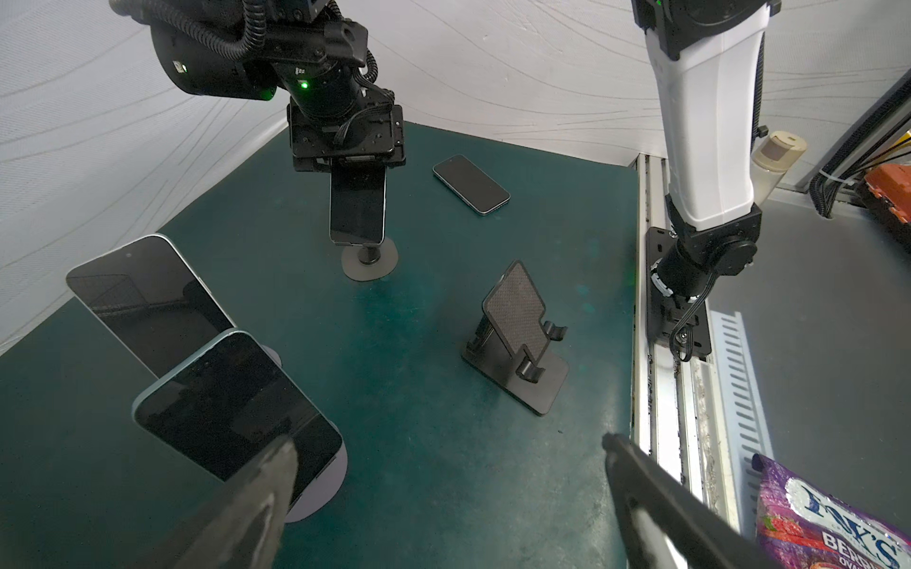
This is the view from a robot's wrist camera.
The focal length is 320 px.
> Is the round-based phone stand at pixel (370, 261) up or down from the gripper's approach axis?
down
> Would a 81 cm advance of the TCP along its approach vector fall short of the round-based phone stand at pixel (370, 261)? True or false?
false
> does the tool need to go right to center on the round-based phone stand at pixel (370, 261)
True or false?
false
